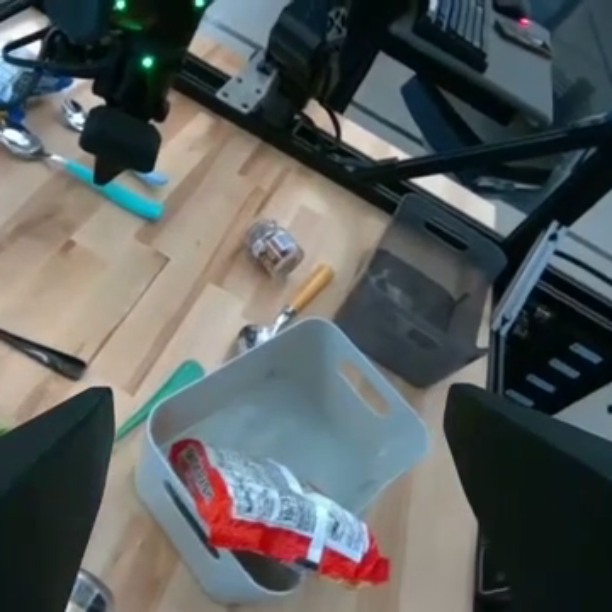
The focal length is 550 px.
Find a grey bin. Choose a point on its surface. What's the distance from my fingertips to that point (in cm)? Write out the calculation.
Where the fingertips would meet: at (281, 407), depth ≈ 11.0 cm
Grey bin: at (408, 317), depth ≈ 51.3 cm
Ahead = object depth - fingertip depth = 51.3 - 11.0 = 40.3 cm
Right of the fingertips ≈ 15.6 cm
Down from the fingertips ≈ -1.4 cm
Total distance = √(ahead² + right² + down²) = √(40.3² + 15.6² + (-1.4)²) = 43.2 cm
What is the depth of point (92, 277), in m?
0.496
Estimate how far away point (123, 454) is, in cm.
40.7
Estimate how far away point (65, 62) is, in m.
0.445
